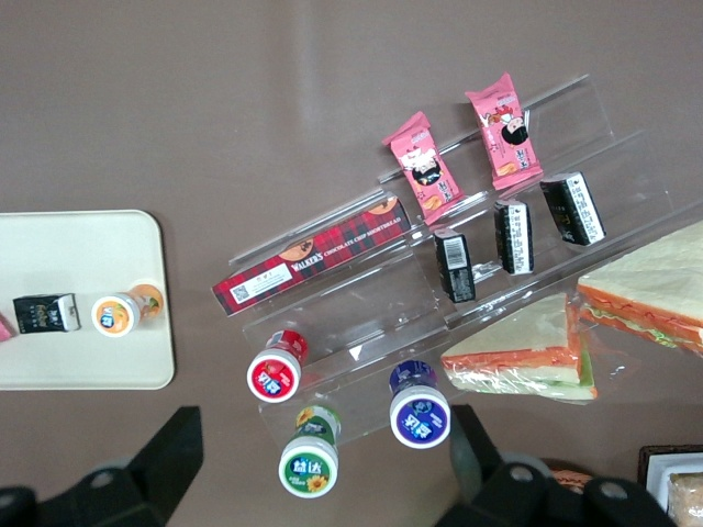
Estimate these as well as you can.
Which side of the image centre is crowded by the sandwich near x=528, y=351, right or left?
a. right
b. left
a

Which direction of camera yaw, left or right, would take the pink snack packet near x=497, y=104 farther from the middle of the image?
a. right
b. left
b

